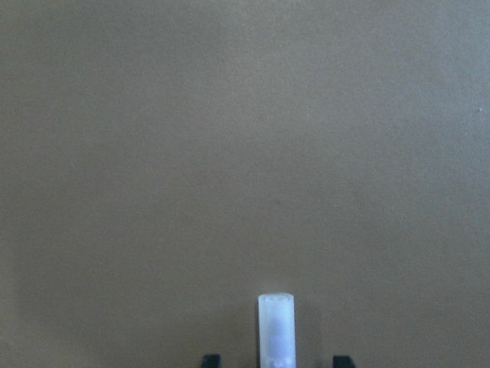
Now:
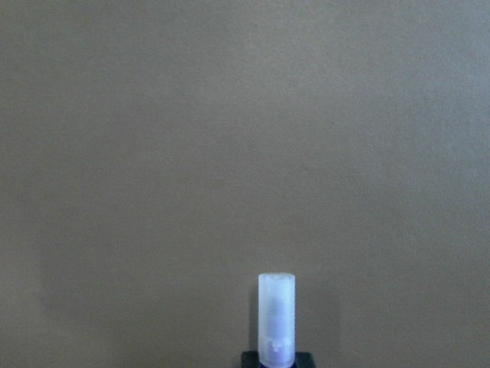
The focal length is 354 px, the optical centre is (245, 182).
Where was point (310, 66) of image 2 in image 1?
[278, 99]
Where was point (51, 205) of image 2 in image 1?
[18, 249]
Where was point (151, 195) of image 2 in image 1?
[120, 234]
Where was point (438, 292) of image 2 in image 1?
[415, 323]
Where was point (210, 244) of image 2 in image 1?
[182, 283]
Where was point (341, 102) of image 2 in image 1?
[311, 134]
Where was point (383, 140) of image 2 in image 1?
[354, 171]
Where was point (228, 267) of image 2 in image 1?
[201, 305]
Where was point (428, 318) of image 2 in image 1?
[406, 350]
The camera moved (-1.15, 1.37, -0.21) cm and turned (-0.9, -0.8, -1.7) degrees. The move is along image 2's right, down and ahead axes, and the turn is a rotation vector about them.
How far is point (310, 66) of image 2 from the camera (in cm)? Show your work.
Match in image 1: (278, 99)
Lens distortion: small
With the camera's turn undone = (278, 99) rotated by (0.9, 0.8, 1.7) degrees = (286, 94)
Parallax in y = 94 - 66 = 28 px
Pixels from centre = 94 - 182 = -88 px
Depth = (focal length * move down - pixels from centre * move ahead) / parallax = (354 * 1.37 - (-88) * (-0.21)) / 28 = (484.98 - 18.48) / 28 = 466.5 / 28 = 16.7 cm
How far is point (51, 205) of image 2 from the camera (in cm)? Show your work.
Match in image 1: (18, 249)
Lens distortion: small
With the camera's turn undone = (18, 249) rotated by (0.9, 0.8, 1.7) degrees = (24, 236)
Parallax in y = 236 - 205 = 31 px
Pixels from centre = 236 - 182 = 54 px
Depth = (focal length * move down - pixels from centre * move ahead) / parallax = (354 * 1.37 - 54 * (-0.21)) / 31 = (484.98 - (-11.34)) / 31 = 496.32 / 31 = 16.0 cm
